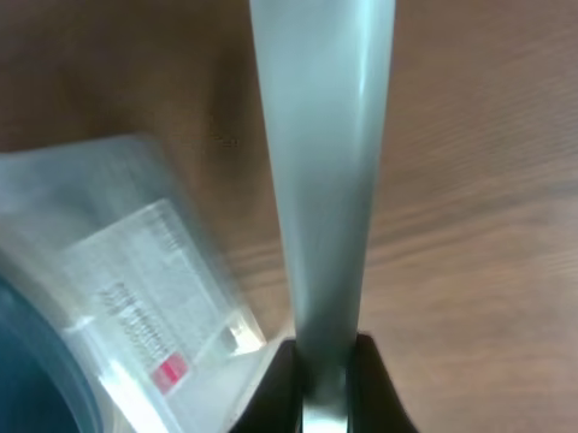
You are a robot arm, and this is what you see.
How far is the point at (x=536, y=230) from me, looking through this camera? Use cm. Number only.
17.2
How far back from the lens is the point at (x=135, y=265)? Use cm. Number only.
19.4
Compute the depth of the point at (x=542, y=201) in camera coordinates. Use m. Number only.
0.166
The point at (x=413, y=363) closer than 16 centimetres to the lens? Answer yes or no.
No
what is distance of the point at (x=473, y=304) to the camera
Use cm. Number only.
19.8
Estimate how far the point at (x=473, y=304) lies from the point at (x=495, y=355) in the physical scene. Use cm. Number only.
3.4
